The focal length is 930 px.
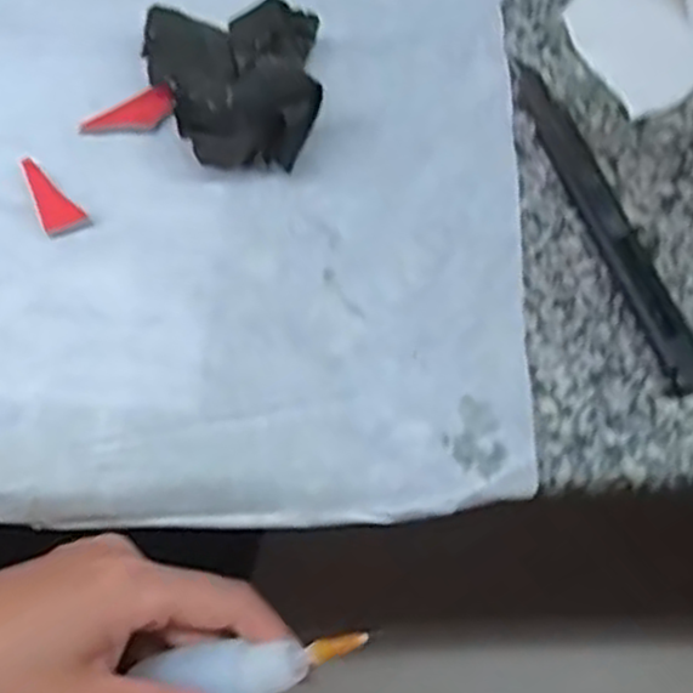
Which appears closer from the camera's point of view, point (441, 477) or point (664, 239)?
point (441, 477)

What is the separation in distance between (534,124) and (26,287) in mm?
205

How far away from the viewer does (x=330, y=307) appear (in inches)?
13.57

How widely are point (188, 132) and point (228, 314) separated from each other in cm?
6.8

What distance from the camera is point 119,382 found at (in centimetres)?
33.3

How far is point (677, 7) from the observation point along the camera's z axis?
0.390 metres

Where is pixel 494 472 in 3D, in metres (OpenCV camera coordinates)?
(0.051, 0.044, 0.327)

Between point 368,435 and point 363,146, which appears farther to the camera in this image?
point 363,146

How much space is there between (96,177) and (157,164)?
2.4 cm

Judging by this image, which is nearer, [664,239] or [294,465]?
[294,465]

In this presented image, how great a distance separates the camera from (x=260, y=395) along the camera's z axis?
33.3 centimetres

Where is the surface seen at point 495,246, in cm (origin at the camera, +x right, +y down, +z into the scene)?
(5.6, -3.7, 35.3)

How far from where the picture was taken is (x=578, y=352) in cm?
34.4

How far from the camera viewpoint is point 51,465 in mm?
323

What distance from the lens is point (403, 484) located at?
1.066 feet

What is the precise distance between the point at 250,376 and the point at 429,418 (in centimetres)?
6.6

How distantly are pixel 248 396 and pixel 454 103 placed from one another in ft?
0.471

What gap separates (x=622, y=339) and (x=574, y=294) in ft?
0.078

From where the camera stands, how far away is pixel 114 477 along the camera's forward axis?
0.324 metres

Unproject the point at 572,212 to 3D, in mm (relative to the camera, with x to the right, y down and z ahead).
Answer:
(86, -51, 361)

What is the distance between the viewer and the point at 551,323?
1.139 ft
